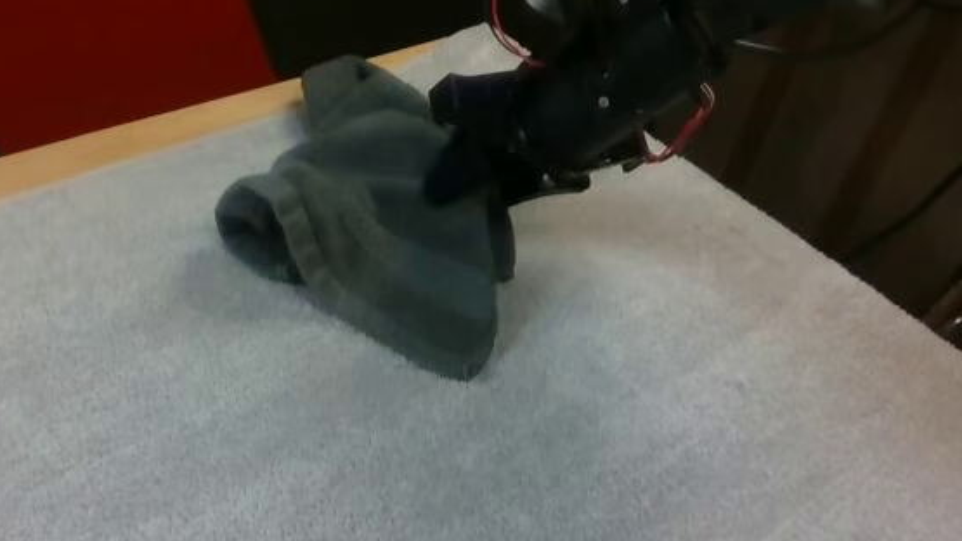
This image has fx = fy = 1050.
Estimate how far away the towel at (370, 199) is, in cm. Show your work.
True size: about 14.8 cm
Edges: (285, 150), (509, 278)
Apparent size = sqrt((509 - 285)^2 + (278 - 150)^2) = 258 px
Depth = focal length * true size / apparent size = 1050 * 14.8 / 258 = 60.2 cm
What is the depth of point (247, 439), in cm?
50.2
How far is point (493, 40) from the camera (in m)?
0.796
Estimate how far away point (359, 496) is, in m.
0.492
